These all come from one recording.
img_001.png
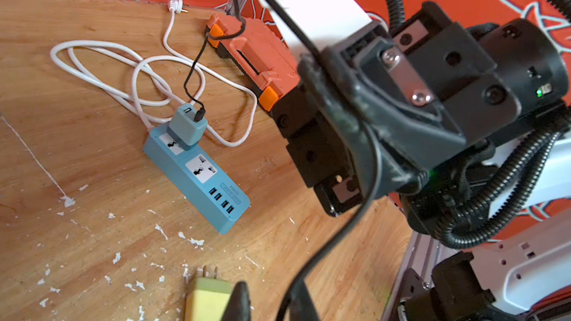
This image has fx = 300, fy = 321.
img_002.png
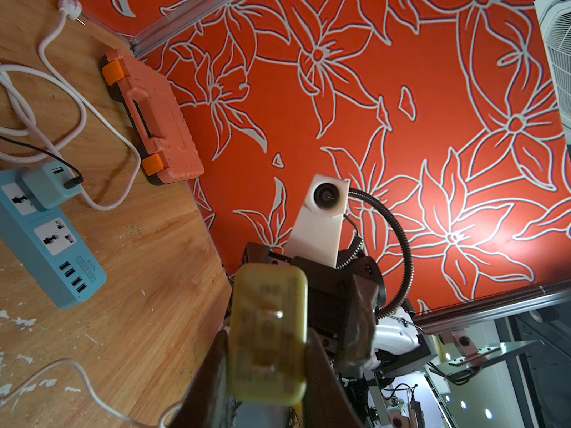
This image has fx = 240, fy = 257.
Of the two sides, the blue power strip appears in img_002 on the left.
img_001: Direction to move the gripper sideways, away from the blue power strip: right.
